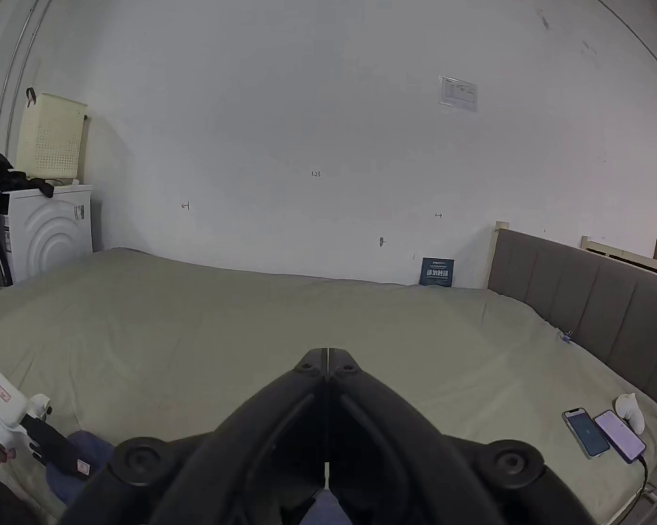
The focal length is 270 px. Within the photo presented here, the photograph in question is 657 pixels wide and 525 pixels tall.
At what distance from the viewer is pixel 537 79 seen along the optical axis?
3.281ft

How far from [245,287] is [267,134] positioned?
2.282 ft

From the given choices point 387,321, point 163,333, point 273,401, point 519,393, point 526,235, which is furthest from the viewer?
point 526,235

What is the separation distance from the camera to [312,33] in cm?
97.8

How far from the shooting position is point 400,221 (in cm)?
121.8

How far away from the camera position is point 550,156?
44.13 inches

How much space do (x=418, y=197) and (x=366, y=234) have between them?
30.5 cm

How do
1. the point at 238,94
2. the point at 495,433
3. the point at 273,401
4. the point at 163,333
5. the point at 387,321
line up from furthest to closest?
1. the point at 238,94
2. the point at 387,321
3. the point at 163,333
4. the point at 495,433
5. the point at 273,401

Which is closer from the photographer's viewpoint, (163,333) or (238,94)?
(163,333)

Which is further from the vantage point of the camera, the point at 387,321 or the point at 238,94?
the point at 238,94

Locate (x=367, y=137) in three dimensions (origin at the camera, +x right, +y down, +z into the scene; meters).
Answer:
(0.180, -0.567, 1.121)

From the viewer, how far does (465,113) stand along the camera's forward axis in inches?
42.64

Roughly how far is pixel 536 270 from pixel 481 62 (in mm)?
1108

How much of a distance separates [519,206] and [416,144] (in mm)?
687

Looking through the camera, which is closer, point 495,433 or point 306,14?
point 495,433

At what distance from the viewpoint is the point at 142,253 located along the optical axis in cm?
118.8

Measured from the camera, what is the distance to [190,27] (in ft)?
3.082

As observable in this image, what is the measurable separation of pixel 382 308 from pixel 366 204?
1.689 feet

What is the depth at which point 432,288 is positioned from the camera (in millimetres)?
1186

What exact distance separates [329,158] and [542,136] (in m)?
1.250

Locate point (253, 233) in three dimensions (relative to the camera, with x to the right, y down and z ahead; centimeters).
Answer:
(-35.5, -13.3, 122.7)

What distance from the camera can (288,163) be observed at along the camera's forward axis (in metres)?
1.150

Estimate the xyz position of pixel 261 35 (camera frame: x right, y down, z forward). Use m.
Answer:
(-0.340, -1.112, 0.976)
